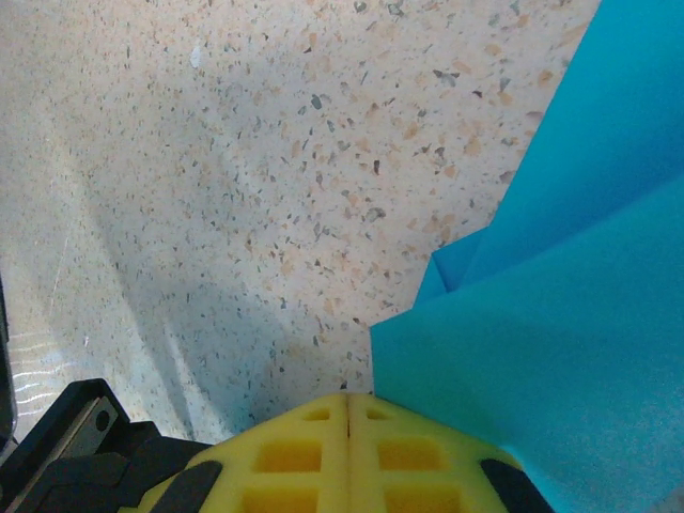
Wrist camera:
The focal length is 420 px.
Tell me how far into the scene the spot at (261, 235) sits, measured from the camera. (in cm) Depth: 13.8 centimeters.
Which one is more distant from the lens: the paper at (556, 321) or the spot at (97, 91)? The more distant is the spot at (97, 91).
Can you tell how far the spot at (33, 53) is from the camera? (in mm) About 305 millimeters from the camera.
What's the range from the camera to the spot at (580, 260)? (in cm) Maybe 6.0 centimeters.
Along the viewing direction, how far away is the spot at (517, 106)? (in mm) Somewhere near 83 millimeters.
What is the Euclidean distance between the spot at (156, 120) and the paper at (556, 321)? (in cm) Looks like 18.0 centimeters.
